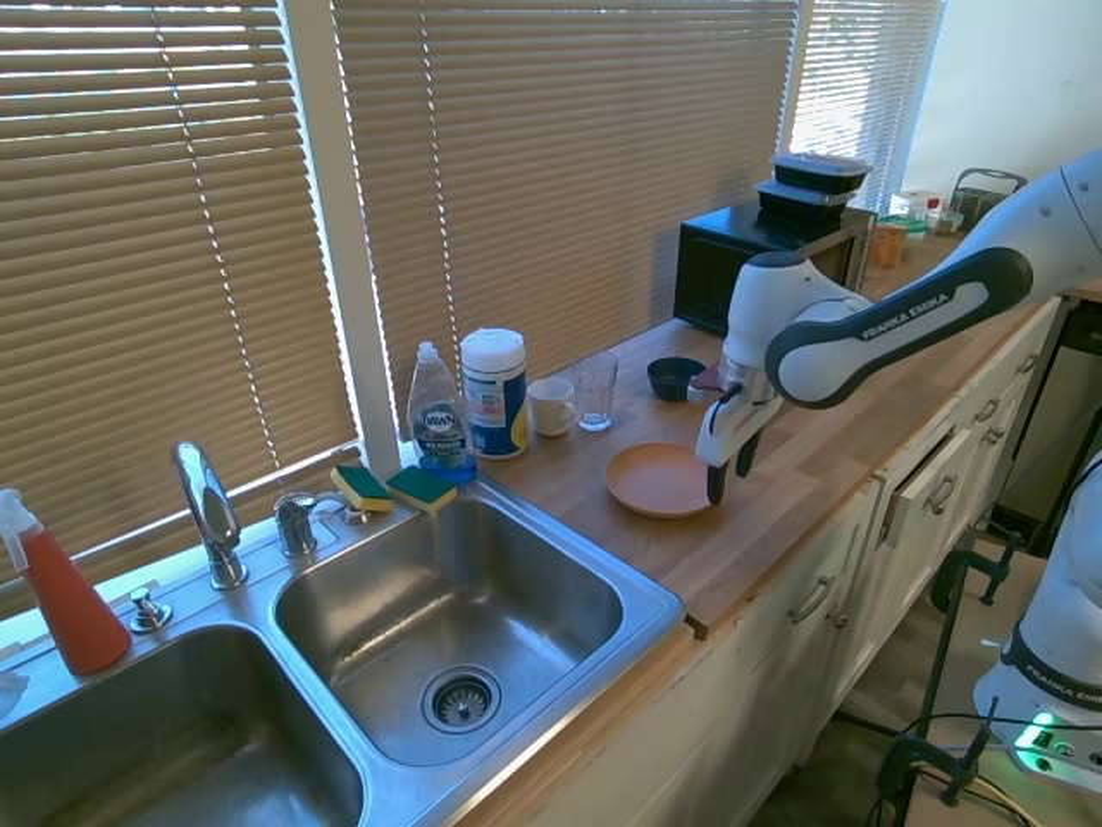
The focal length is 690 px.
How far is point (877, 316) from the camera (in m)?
0.694
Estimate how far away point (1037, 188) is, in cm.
64.4
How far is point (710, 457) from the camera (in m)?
0.891
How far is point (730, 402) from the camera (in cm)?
88.5
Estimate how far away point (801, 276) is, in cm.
80.7
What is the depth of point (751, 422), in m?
0.936
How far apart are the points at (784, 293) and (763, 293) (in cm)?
2.3
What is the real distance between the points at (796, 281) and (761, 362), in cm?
10.8
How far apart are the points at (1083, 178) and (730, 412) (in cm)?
41.0
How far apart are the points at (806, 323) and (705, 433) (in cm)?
19.7
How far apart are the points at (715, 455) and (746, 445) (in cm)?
15.5
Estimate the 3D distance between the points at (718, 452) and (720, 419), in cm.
4.4
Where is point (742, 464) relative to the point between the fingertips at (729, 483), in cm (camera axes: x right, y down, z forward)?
2.6, -2.6, 1.9
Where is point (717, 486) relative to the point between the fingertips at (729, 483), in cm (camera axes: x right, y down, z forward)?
-3.0, 0.0, -5.1
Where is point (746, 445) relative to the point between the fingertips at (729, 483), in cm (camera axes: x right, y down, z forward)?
2.6, -5.6, 0.1
